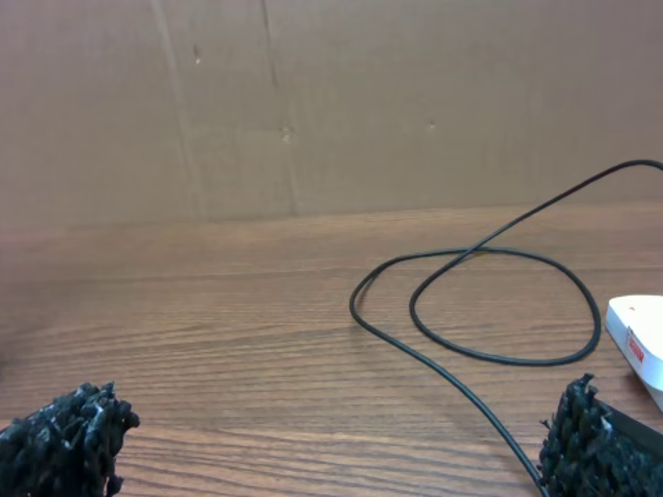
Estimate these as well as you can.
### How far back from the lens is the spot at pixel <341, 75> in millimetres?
The spot at pixel <341, 75> is at a depth of 557mm.

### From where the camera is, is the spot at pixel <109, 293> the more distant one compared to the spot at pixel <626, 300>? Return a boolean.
True

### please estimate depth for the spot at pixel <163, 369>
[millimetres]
The depth of the spot at pixel <163, 369> is 385mm.

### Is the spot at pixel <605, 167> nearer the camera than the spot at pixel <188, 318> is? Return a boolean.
False

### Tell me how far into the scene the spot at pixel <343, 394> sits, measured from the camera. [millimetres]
Seen from the camera, the spot at pixel <343, 394> lies at a depth of 335mm.

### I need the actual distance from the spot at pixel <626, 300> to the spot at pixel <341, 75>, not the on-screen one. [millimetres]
The segment joining the spot at pixel <626, 300> and the spot at pixel <341, 75> has a length of 398mm.

